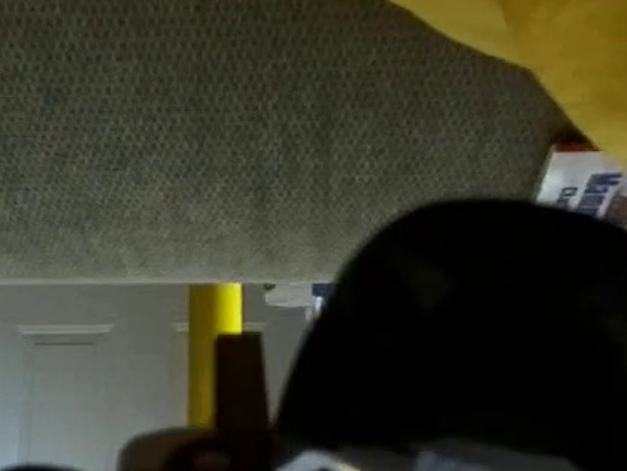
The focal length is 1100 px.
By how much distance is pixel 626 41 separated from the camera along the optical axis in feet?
0.676

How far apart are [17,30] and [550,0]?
17.0 cm

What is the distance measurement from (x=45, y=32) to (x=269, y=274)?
0.515 ft

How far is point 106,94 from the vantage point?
0.334 meters

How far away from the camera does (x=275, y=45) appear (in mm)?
330

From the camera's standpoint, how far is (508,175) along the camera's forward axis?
0.378 m

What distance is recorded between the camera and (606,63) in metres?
0.211

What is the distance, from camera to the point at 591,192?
38.5cm

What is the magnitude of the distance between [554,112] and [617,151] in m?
0.120

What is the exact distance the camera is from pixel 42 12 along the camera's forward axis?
1.032ft

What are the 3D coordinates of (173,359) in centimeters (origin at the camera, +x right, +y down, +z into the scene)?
(-28.5, 25.1, 219.8)

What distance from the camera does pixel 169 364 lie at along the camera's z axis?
2.195 meters

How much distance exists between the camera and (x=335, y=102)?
13.62 inches

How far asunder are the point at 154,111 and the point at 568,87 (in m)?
0.153

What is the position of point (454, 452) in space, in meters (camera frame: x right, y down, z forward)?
(0.017, 0.026, 0.135)

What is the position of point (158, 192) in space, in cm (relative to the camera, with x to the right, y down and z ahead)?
(-5.3, -1.5, 37.3)

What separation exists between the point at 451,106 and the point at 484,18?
0.106 meters
